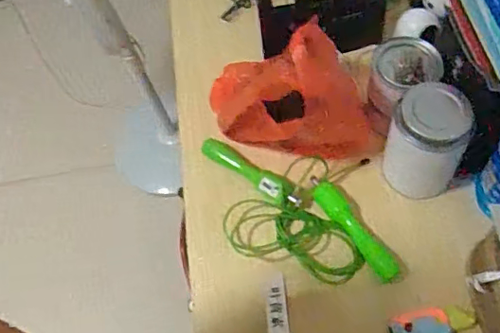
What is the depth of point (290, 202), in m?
0.735
